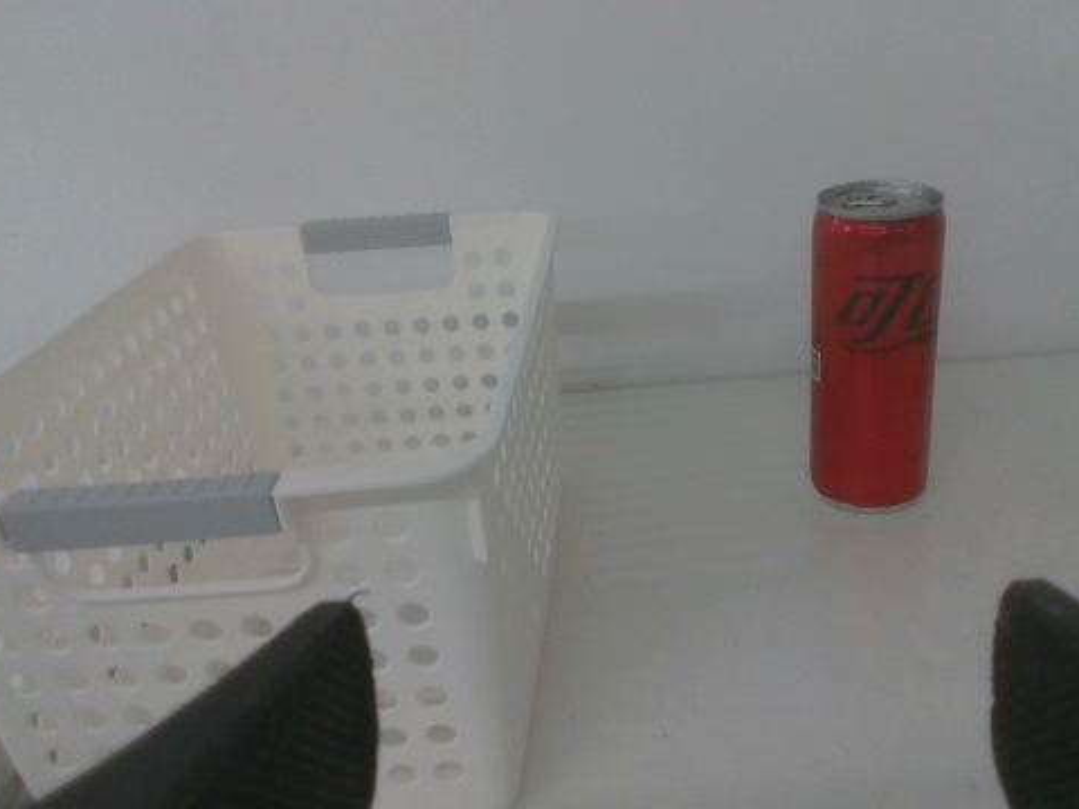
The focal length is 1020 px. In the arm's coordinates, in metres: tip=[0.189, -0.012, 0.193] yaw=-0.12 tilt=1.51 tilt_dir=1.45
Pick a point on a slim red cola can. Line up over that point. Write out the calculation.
Slim red cola can: pixel (875, 347)
Spot straight below the gripper: below the picture
Gap right in the picture ≈ 0.089 m
Gap up in the picture ≈ 0.309 m
Picture right, in the arm's axes = (cos(yaw), sin(yaw)) = (cos(-0.12), sin(-0.12)) = (0.993, -0.120)
Picture up, in the arm's axes = (-sin(yaw), cos(yaw)) = (0.120, 0.993)
Move = gap right × picture right + gap up × picture up = 0.089 × (0.993, -0.120) + 0.309 × (0.120, 0.993) = (0.125, 0.296) m
New position = tip + move = (0.189, -0.012) + (0.125, 0.296) = (0.314, 0.284) m
Length of the move = √(0.125² + 0.296²) = 0.321 m
Lined up already (within 0.02 m)? 0.321 ≥ 0.02, so no
